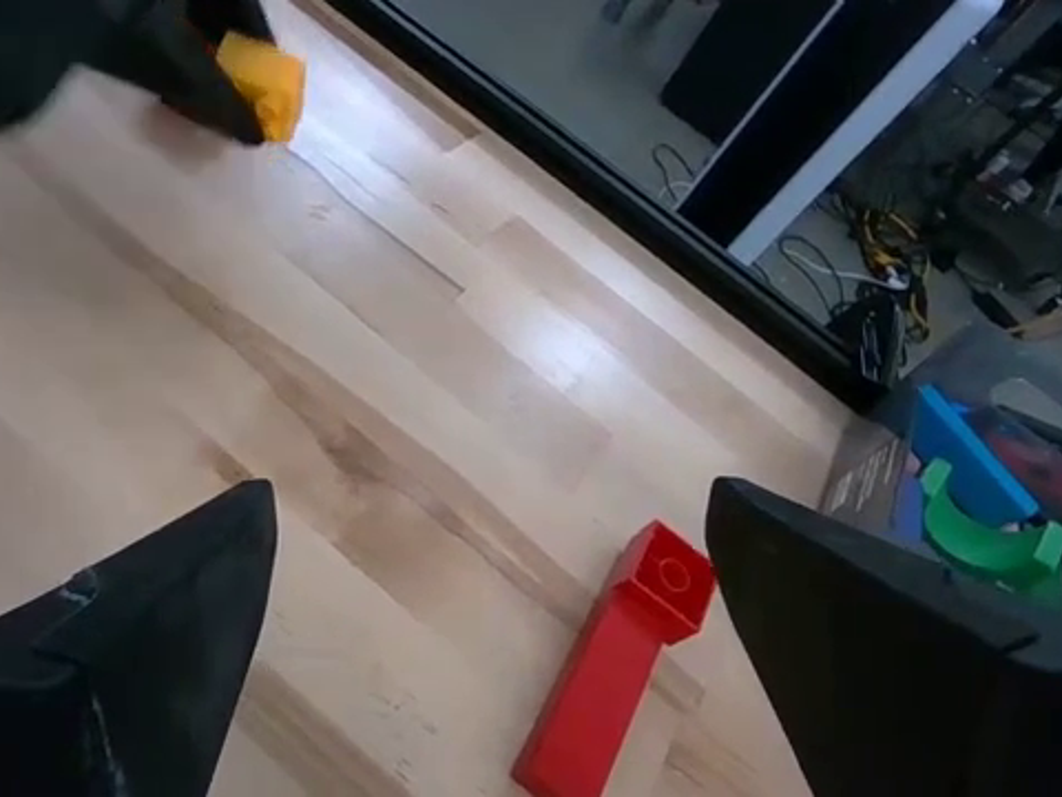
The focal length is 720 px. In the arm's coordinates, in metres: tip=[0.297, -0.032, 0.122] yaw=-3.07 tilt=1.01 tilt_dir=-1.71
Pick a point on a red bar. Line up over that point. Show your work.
Red bar: pixel (618, 660)
Where the gripper would land: (328, 707)
Offset right in the image ≈ 0.098 m
Offset up in the image ≈ 0.019 m
Image right, in the arm's axes = (cos(yaw), sin(yaw)) = (cos(-3.07), sin(-3.07)) = (-0.997, -0.072)
Image up, in the arm's axes = (-sin(yaw), cos(yaw)) = (0.072, -0.997)
Move = offset right · image right + offset up · image up = 0.098 · (-0.997, -0.072) + 0.019 · (0.072, -0.997) = (-0.096, -0.026) m
Goal = tip + move = (0.297, -0.032) + (-0.096, -0.026) = (0.201, -0.058) m
Distance to move = √((-0.096)² + (-0.026)²) = 0.099 m
Already lined up (within 0.02 m)? 0.099 ≥ 0.02, so no
